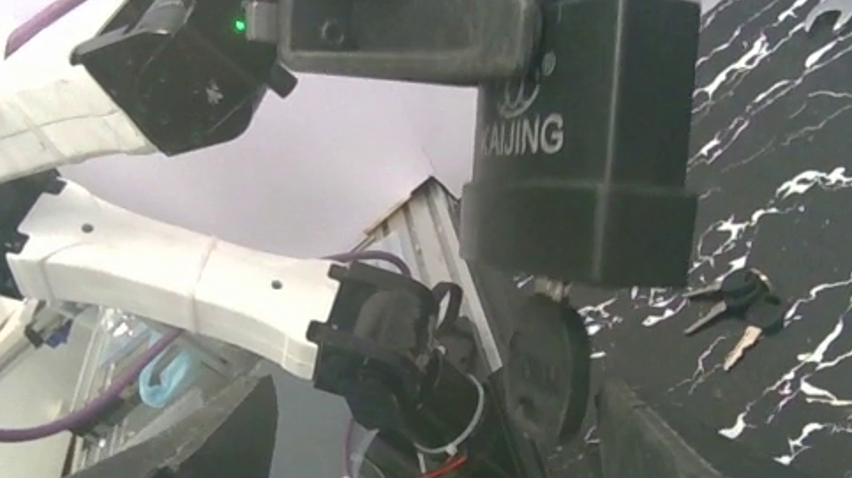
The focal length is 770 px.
Which way should I jog the tool to line it up with the key at pixel [766, 313], left or right?
right
How far apart are the fingertips and the black padlock? Give it in cm. Digits only.
4.9
How far forward until the jaws are level with the key at pixel [766, 313]? Give it in cm. Digits only.
19.7
